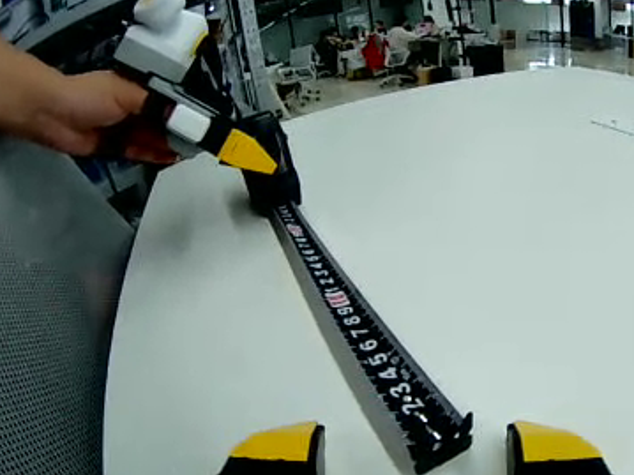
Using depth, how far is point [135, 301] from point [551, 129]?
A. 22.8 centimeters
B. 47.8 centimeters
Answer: B
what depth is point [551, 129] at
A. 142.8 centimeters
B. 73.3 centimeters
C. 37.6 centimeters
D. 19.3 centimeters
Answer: C
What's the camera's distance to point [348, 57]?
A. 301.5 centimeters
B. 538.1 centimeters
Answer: B
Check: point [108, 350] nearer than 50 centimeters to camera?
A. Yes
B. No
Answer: A
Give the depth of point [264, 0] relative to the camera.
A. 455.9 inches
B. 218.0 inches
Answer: B
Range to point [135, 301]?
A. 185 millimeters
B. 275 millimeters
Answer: B
